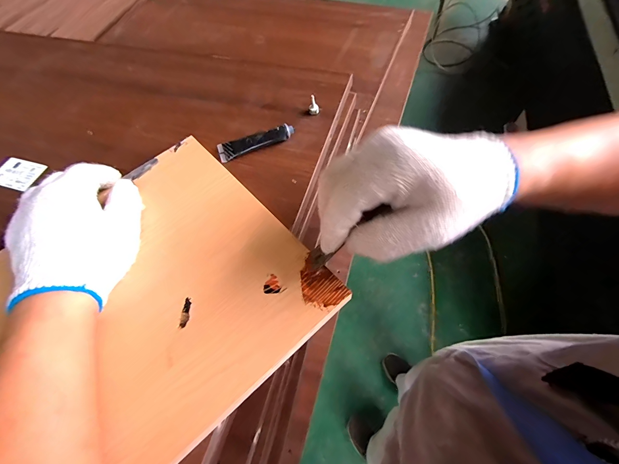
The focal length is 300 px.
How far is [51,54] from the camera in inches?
19.51

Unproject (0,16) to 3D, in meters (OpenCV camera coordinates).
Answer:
(-0.838, -0.585, 0.818)

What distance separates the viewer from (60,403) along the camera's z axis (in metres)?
0.188

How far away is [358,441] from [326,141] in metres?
1.342

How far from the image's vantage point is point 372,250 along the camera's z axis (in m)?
0.216

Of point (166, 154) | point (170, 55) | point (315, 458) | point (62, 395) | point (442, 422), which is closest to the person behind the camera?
point (62, 395)

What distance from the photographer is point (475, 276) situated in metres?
1.481

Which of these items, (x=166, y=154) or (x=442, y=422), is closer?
(x=442, y=422)

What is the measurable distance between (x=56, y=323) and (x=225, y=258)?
12.5 cm

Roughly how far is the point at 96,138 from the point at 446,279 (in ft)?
4.905

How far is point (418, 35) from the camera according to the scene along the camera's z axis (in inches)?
31.61

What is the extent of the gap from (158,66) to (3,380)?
449 millimetres

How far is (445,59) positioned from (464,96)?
45.6 centimetres

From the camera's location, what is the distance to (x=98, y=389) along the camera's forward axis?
20.8 centimetres

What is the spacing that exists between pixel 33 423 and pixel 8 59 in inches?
23.75

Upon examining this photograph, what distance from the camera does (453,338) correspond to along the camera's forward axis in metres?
1.449

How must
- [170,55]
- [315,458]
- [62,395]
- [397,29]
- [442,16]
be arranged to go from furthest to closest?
[442,16] > [315,458] > [397,29] > [170,55] > [62,395]

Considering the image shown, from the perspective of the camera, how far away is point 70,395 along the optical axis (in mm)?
194

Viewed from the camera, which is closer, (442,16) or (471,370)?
(471,370)

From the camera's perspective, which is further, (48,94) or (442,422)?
(48,94)

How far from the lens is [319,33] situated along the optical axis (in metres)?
0.777

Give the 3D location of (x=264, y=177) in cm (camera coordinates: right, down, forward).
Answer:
(-5.1, -6.2, 34.6)

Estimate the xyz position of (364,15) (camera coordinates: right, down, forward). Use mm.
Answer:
(148, -589, 820)
